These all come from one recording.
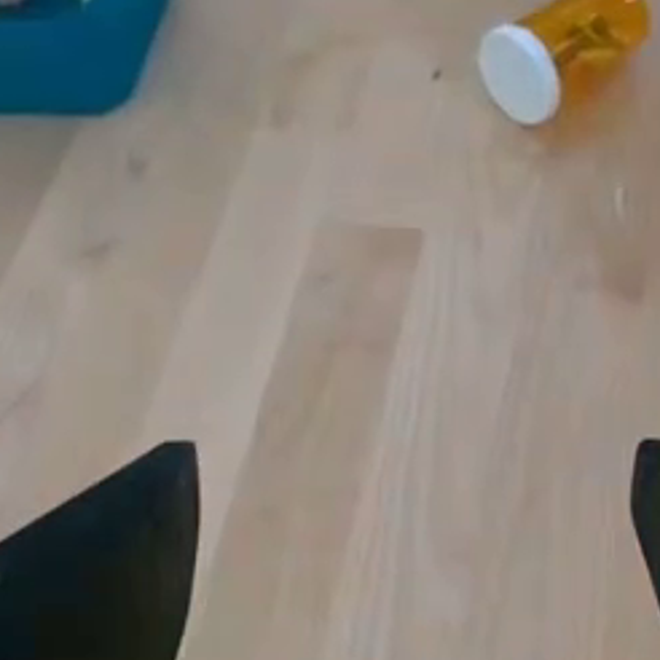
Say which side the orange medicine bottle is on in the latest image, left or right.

right

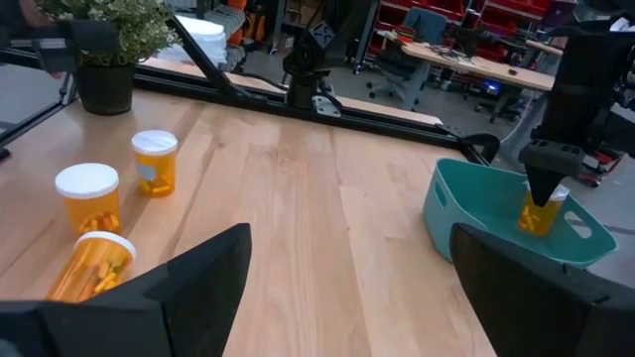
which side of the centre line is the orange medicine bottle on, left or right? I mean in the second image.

left

